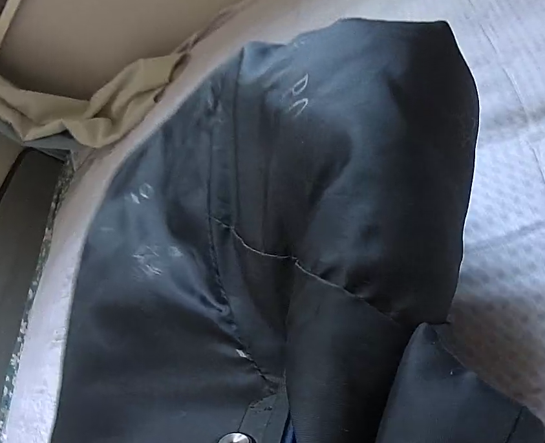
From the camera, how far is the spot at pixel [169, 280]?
~166 millimeters

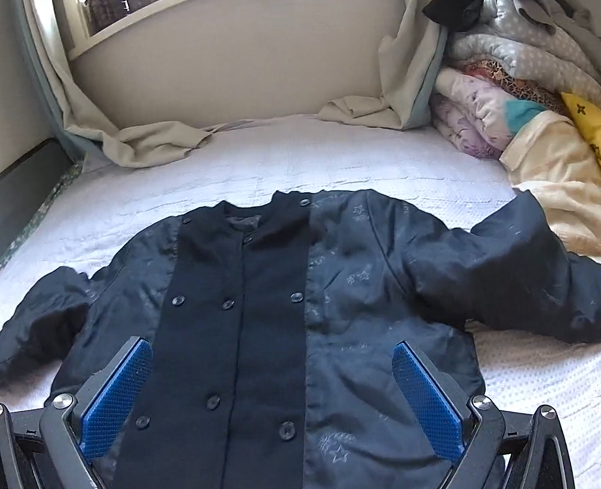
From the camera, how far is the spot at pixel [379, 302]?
~275 millimeters

